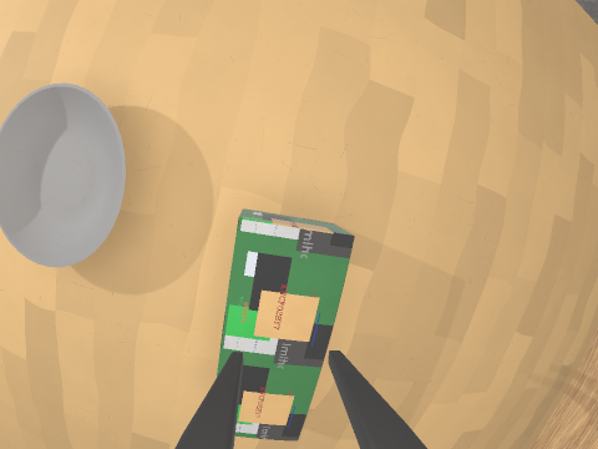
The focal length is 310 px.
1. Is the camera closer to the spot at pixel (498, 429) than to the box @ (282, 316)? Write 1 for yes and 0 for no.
0
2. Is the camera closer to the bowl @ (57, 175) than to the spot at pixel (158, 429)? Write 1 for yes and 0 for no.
1
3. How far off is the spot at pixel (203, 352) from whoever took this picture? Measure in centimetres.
Roughly 26.2 cm.
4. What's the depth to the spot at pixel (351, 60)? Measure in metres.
Depth: 0.242 m.
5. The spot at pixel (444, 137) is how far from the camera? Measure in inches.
Its depth is about 10.4 in.
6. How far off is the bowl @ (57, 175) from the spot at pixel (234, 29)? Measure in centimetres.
About 20.6 cm.
